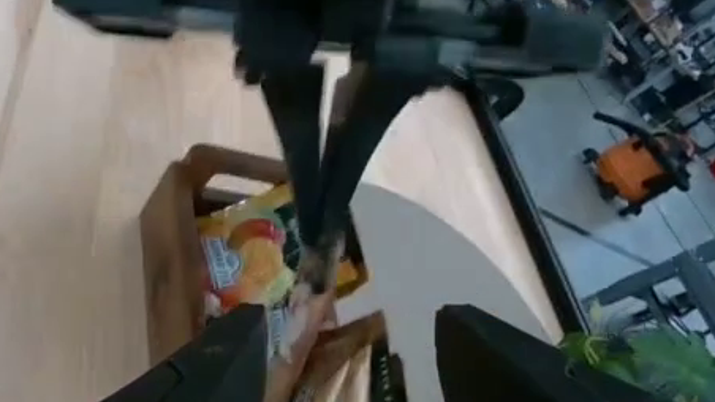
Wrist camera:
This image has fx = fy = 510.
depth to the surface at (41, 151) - 24.3 centimetres
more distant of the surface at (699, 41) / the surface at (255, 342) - The surface at (699, 41)
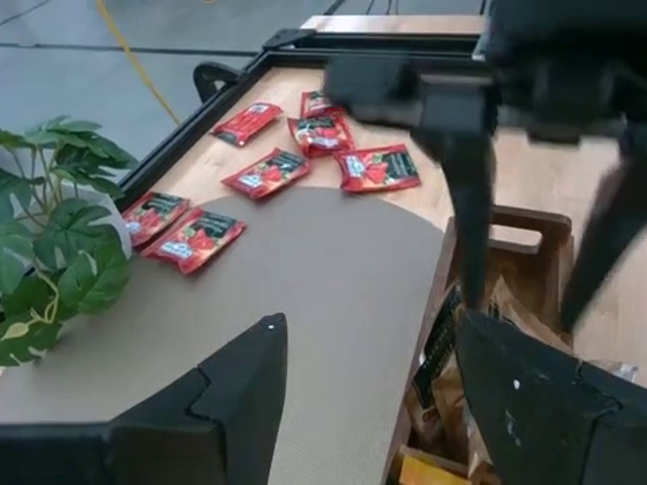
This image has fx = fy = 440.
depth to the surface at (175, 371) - 31.2 centimetres
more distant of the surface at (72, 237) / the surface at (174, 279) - The surface at (174, 279)
